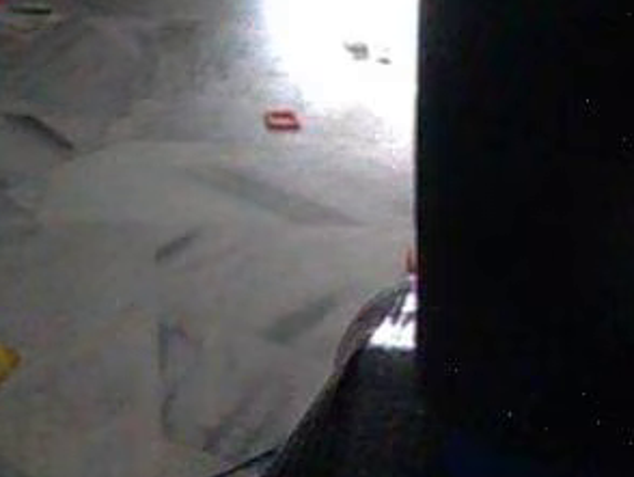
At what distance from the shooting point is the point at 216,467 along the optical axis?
112.1 centimetres

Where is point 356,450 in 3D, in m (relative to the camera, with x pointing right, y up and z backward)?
(0.003, -0.015, -0.063)

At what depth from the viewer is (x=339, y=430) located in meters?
0.065

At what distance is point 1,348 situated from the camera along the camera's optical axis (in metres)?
1.282

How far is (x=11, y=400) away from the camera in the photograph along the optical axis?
120.3cm

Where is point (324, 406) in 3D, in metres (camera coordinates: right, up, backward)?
(0.001, -0.013, -0.068)

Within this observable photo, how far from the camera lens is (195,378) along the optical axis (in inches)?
49.16

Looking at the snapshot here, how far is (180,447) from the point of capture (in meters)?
1.145

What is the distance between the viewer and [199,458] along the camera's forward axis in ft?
3.717

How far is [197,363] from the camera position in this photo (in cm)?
127.3

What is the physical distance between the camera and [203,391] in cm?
123.0

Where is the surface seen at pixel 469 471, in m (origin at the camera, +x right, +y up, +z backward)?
(0.011, -0.017, -0.062)
